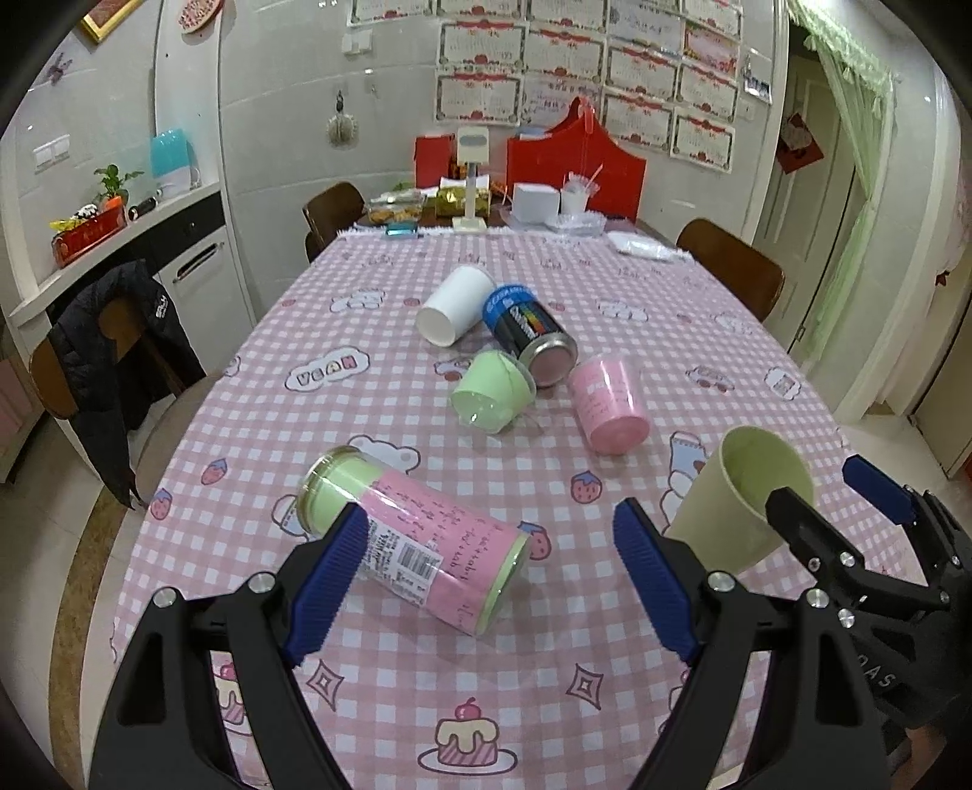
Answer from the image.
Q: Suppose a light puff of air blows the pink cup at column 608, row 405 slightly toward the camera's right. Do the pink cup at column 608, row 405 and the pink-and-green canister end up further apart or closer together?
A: further apart
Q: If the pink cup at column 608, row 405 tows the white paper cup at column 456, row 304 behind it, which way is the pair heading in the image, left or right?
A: right
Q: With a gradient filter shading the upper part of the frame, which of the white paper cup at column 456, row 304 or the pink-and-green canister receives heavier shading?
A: the white paper cup
